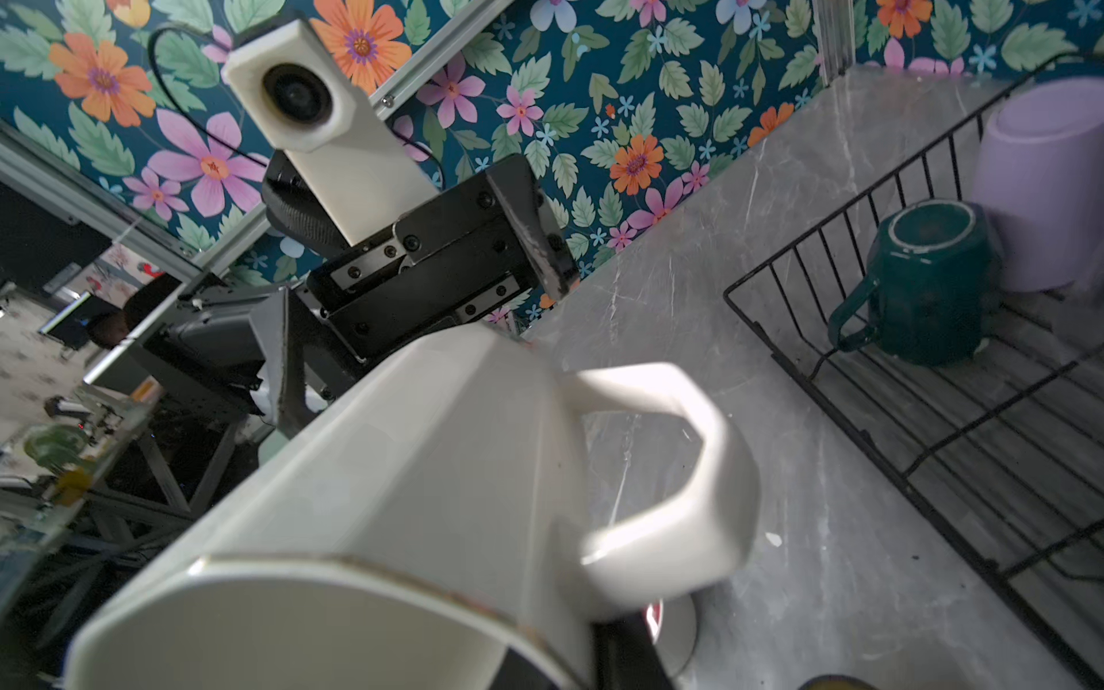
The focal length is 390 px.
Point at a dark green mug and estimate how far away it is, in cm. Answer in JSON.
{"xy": [929, 293], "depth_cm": 28.2}
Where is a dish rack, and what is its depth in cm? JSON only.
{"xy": [983, 434], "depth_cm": 30.3}
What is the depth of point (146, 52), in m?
0.46
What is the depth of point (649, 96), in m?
0.65
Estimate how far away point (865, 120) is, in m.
0.56
